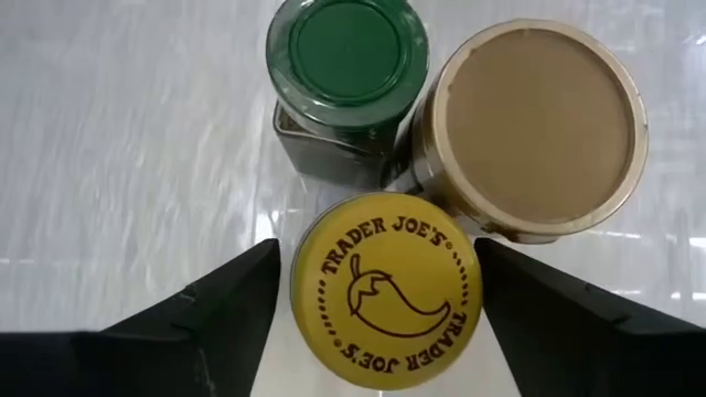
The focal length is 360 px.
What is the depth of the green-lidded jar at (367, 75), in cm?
10.0
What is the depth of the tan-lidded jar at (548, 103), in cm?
10.0
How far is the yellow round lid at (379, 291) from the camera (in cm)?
9.2
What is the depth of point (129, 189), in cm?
19.3
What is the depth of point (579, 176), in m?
0.093
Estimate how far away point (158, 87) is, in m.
0.201
